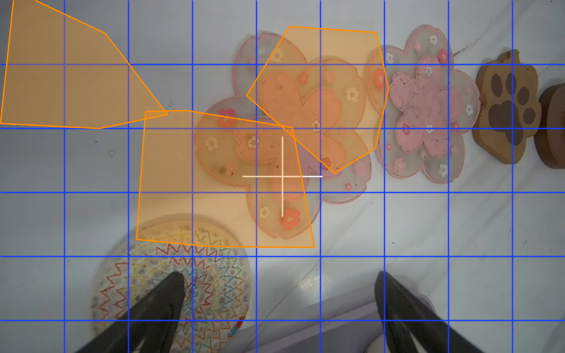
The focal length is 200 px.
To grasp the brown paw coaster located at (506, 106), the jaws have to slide right.
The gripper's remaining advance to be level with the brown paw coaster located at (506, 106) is 182 millimetres.
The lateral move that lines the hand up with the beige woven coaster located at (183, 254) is 70 millimetres to the left.
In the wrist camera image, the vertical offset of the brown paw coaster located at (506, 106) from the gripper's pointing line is 46 millimetres up.
